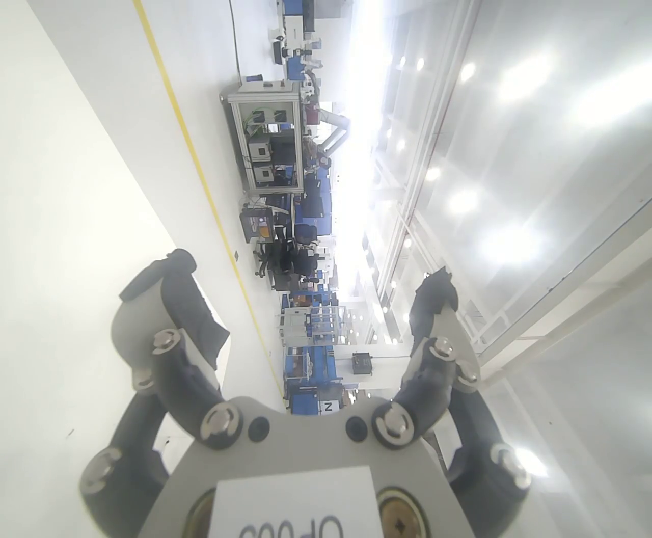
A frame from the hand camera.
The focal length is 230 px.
is point column 209, row 127 more distant from the lens than point column 519, row 152
Format: JSON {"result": false}
How far apart, point to point, are point column 209, row 127 and point column 519, row 152? In meters, please. Format: JSON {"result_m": 4.37}
Please tell me whether point column 95, row 74 or point column 365, row 113 is farther from the camera. Format: JSON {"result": "point column 365, row 113"}
